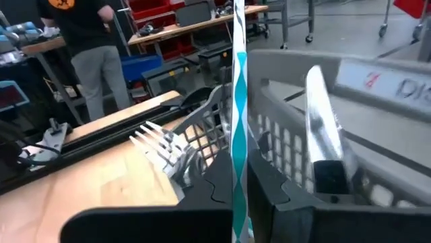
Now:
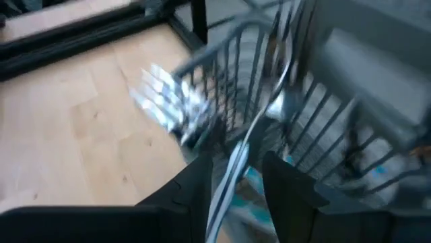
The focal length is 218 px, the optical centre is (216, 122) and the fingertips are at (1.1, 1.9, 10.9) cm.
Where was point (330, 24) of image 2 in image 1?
[263, 76]
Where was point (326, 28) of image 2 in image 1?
[261, 79]
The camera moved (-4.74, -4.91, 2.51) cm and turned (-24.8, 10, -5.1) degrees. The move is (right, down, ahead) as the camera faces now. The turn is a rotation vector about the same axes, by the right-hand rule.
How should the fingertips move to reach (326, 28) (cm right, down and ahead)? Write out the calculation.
Match in image 1: (261, 79)
Lens distortion: small
Without the rotation = (261, 79) rotated by (24.8, -10, 5.1) degrees = (236, -30)
Shift in x = 236 - 326 = -90 px
Pixels from centre = 236 - 216 = 20 px
Depth = (focal length × move right - pixels from centre × move ahead) / shift = (218 × (-4.74) - 20 × 2.51) / (-90) = (-1033.32 - 50.2) / (-90) = -1083.52 / (-90) = 12.0 cm
Right of the camera = (x - centre x) × depth / focal length = (326 - 216) × 12.0 / 218 = 6.1 cm
Down from the camera = (y - centre y) × depth / focal length = (28 - 122) × 12.0 / 218 = -5.2 cm
From the fingertips = (right, down, depth) - fingertips = (6.1, -5.2, 12.0) - (1.1, 1.9, 10.9) = (5.0, -7.1, 1.1) cm
Between the fingers? no
